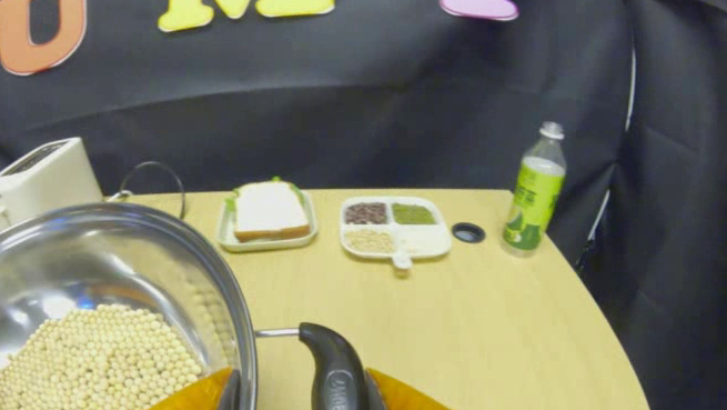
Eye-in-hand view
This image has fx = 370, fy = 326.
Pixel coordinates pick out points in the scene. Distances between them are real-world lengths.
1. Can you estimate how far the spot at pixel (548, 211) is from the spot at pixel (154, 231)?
Approximately 18.3 inches.
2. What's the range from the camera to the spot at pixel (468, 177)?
Approximately 32.4 inches.
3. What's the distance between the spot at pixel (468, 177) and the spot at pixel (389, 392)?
Approximately 30.1 inches.
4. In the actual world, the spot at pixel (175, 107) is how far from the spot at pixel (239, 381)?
Approximately 28.6 inches.
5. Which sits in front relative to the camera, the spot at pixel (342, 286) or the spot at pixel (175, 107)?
The spot at pixel (342, 286).
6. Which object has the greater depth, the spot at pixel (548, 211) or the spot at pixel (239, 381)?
The spot at pixel (548, 211).
